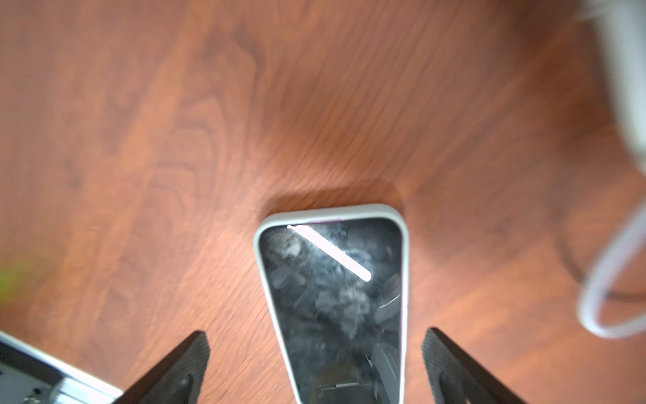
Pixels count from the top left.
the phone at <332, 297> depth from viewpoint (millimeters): 124
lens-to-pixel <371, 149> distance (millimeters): 102
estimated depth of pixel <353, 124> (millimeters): 99
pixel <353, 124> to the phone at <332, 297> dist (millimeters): 84
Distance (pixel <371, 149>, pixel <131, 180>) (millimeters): 123
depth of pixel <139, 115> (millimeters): 105
